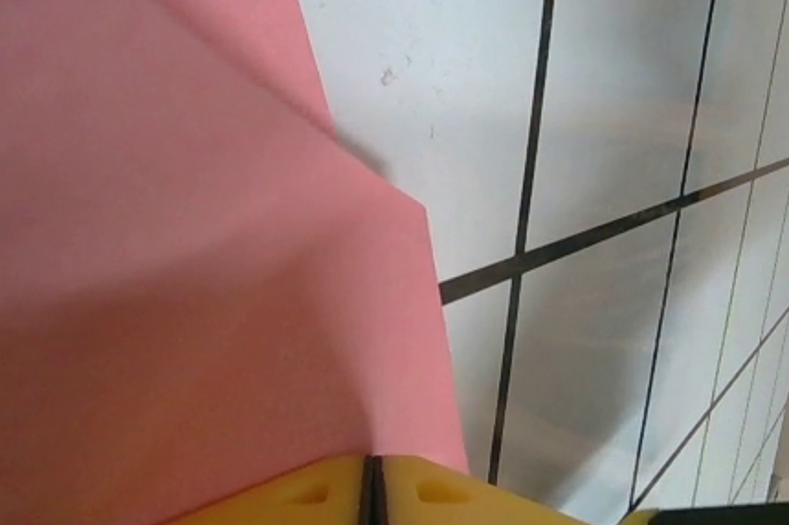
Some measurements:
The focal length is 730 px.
How far are the fingers' ends from the creased paper at (54, 147)? Give it in mm.
61
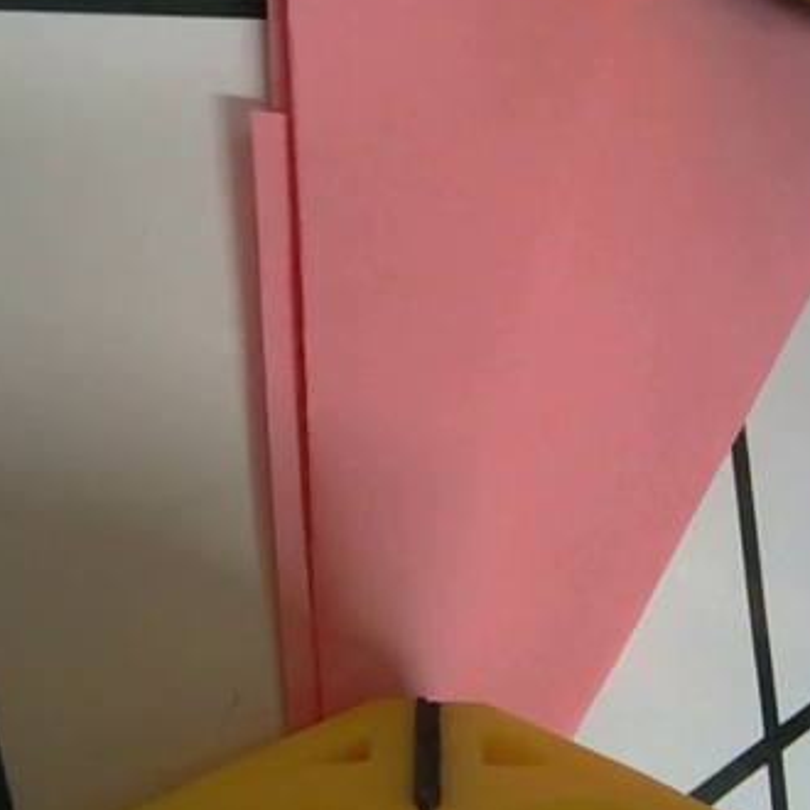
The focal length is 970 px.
How far are the fingers' ends from the pink paper at (541, 271)? Give it in mm.
52
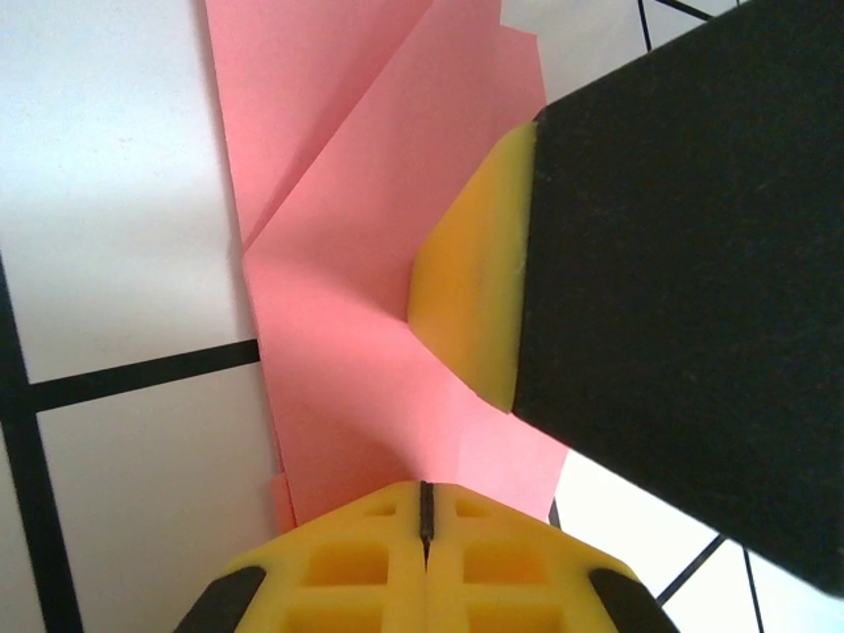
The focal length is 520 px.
How far are the fingers' ends from the paper at (356, 263)? Give it in mm.
48
